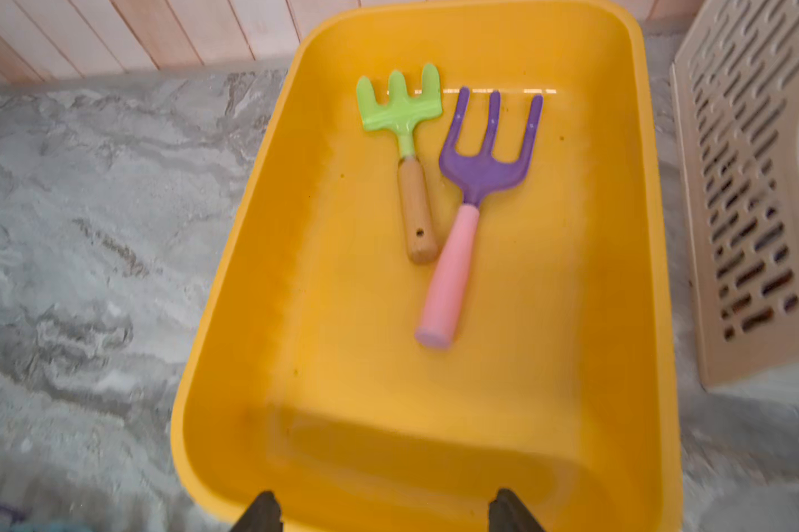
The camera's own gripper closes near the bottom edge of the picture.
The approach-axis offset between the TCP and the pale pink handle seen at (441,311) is 6.2 inches.
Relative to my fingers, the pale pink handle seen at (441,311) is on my right.
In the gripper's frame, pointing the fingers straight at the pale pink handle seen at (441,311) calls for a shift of 1.3 inches to the right and 1.2 inches down.
